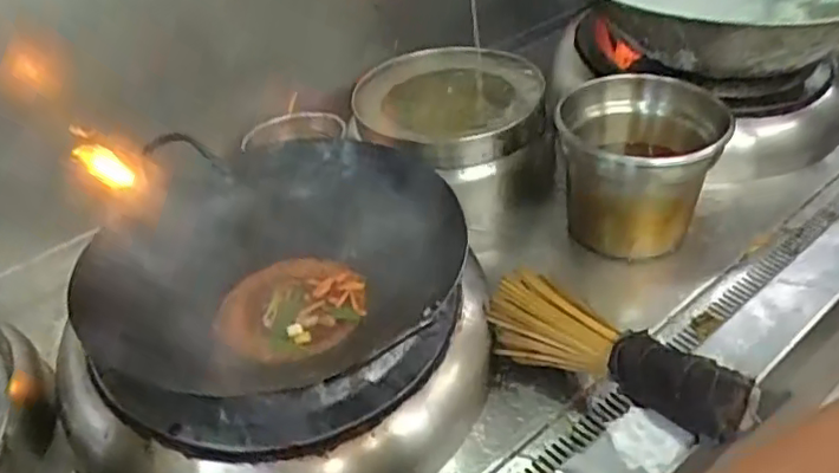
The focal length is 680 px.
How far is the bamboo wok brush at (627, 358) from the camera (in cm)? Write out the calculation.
Edges: (488, 304), (751, 411)
Physical size parallel to the image plane ≈ 33.0 cm
Size in pixels = √((751 − 488)² + (411 − 304)²) = 284 px
Depth = focal length × physical size / size in pixels = 680 × 33.0 / 284 = 79.0 cm
